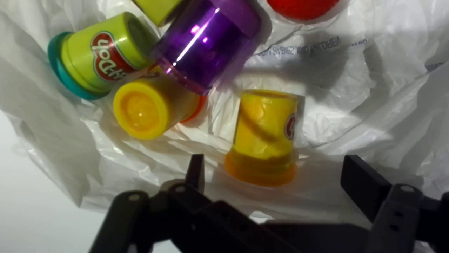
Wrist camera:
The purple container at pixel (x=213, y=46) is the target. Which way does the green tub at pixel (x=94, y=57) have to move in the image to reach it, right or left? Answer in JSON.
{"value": "right"}

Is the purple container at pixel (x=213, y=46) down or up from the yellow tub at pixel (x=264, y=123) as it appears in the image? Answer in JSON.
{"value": "up"}

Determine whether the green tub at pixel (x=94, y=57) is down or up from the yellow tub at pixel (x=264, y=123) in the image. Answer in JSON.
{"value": "up"}

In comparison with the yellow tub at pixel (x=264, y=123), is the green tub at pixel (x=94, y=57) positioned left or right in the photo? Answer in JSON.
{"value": "left"}

